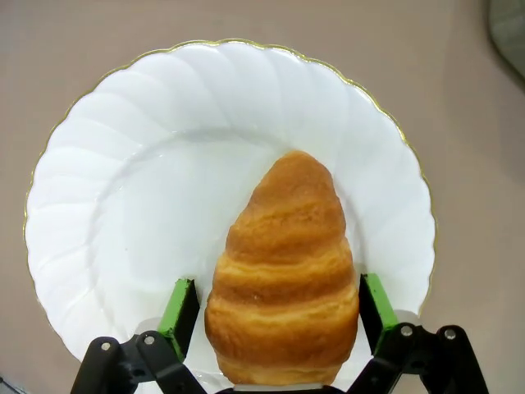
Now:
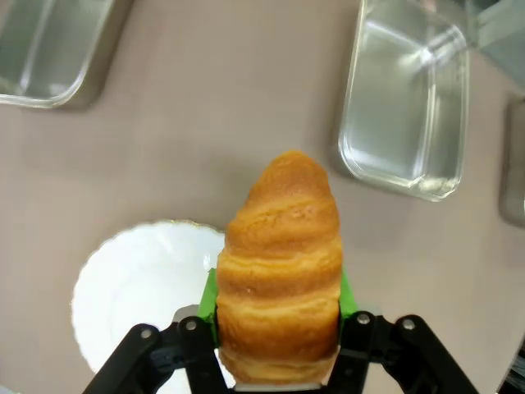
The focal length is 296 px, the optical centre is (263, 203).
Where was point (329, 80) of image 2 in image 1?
out of view
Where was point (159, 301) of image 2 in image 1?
[193, 210]
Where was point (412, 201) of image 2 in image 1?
out of view
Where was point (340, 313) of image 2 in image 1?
on the gripper
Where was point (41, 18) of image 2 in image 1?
out of view
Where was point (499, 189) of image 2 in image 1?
out of view
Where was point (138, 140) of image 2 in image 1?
out of view
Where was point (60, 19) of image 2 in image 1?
out of view
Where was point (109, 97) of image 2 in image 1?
out of view
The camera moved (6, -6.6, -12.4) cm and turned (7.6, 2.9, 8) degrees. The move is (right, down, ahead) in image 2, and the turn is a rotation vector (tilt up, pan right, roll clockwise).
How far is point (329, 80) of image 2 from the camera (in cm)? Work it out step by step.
Match in image 1: out of view, so can't triangulate
Depth ≈ 26.3 cm
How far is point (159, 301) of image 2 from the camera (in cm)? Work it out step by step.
Match in image 1: (193, 210)
Lens distortion: too large to triangulate
Depth ≈ 25.7 cm
